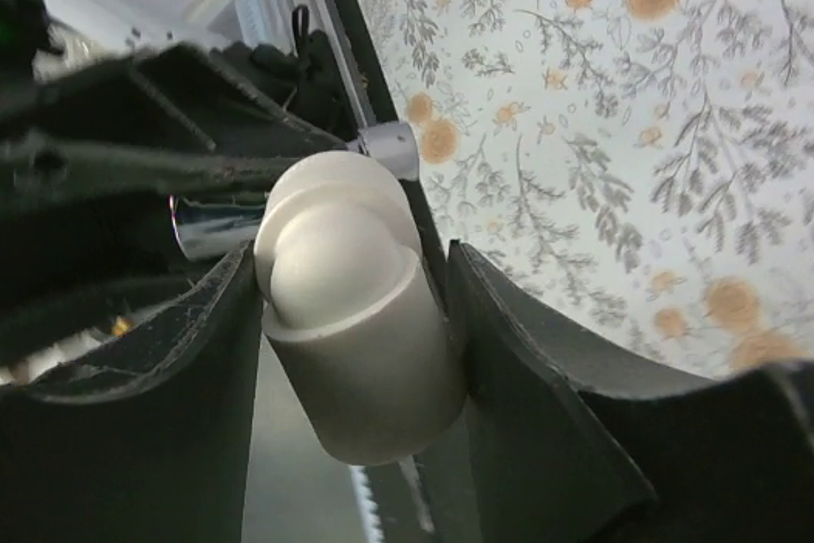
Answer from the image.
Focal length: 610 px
Operator: Guess the length of the white elbow fitting at <355, 322>. (in metres) Return JSON.
Robot: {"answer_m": 0.063}
Operator: check: width of the white elbow fitting at <355, 322> < 0.021m? Return JSON.
Robot: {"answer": false}
Operator: Checking: how far is the white elbow fitting at <355, 322> from my camera right now (metres)? Return JSON.
Robot: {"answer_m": 0.105}
